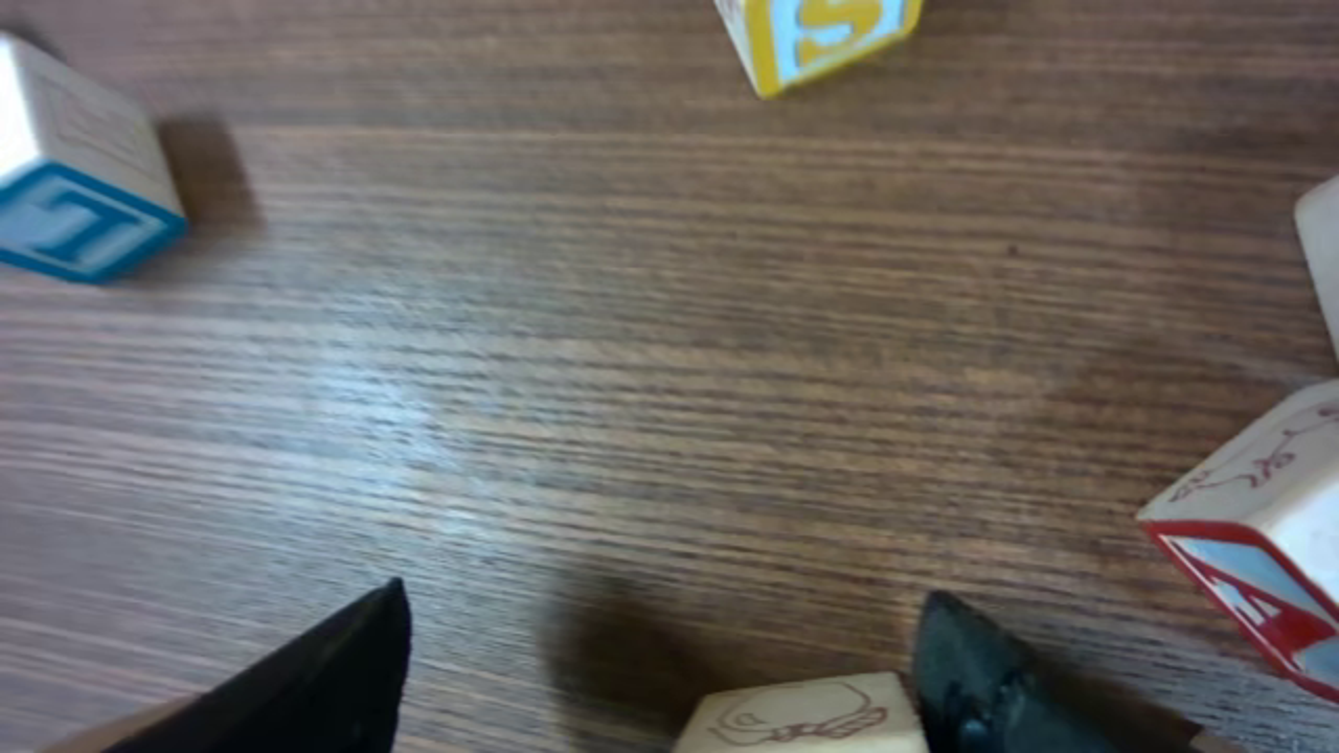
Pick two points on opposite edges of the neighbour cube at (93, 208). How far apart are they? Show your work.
Real size ~ 4.2 cm
Opposite edges: (93, 84), (93, 281)
Size in the image = 281 - 84 = 197 px
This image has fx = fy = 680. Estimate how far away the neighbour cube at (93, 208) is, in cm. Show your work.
Distance from the camera = focal length * real size / size in the image = 680 * 4.2 / 197 = 14.5 cm
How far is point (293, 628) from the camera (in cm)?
12.9
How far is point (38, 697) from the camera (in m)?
0.138
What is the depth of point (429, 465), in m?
0.129
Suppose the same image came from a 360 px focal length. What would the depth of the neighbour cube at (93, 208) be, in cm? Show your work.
Distance from the camera = focal length * real size / size in the image = 360 * 4.2 / 197 = 7.7 cm
